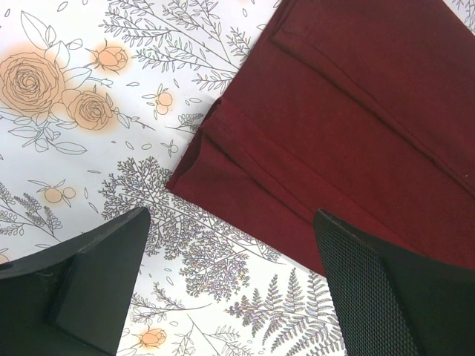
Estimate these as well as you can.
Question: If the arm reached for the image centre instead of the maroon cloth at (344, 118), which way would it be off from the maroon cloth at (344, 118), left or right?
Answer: Left

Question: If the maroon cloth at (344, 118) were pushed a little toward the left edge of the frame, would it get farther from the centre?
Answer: No

